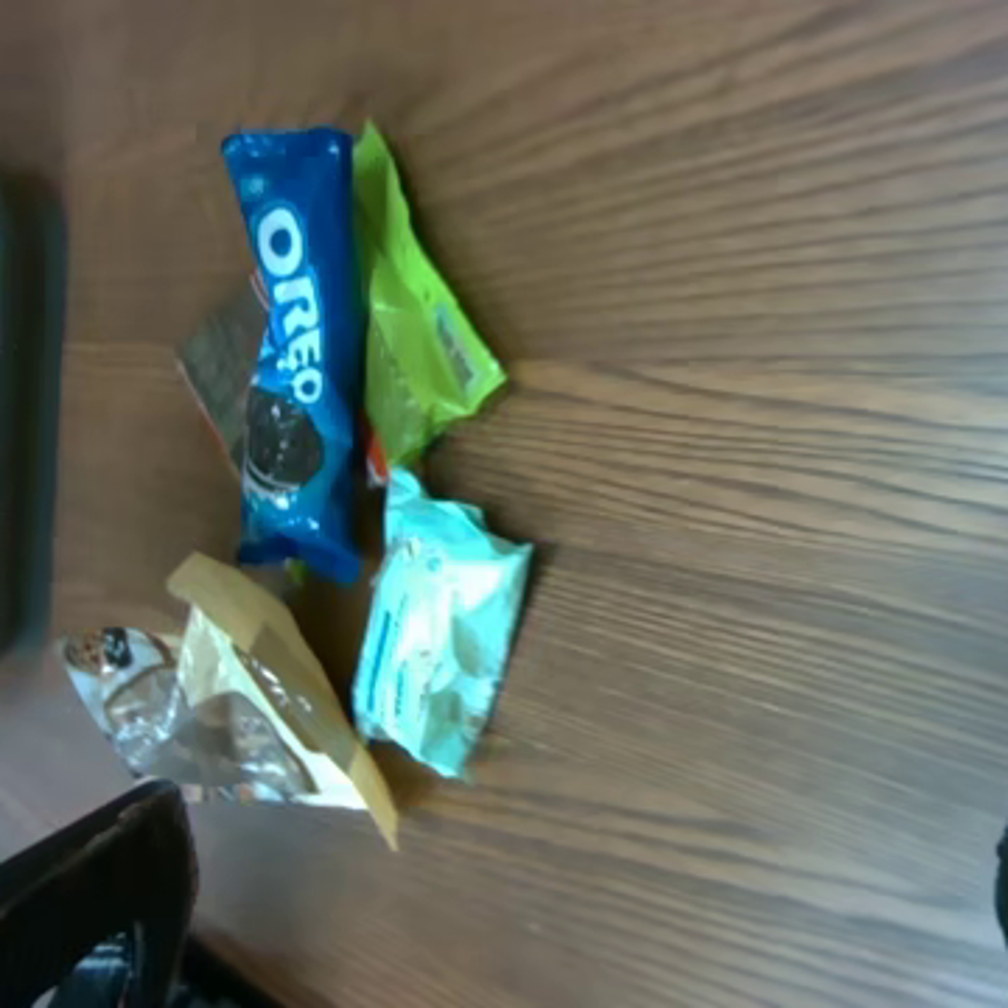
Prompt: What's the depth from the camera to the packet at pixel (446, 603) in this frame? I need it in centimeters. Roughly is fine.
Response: 38 centimeters.

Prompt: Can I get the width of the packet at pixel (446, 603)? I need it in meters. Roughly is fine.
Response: 0.06 meters.

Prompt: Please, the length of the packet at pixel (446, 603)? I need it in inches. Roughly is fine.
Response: 4 inches.

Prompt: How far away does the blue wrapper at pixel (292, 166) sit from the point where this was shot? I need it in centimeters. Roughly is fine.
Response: 37 centimeters.

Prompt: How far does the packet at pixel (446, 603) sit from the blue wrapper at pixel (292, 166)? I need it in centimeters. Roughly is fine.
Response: 19 centimeters.

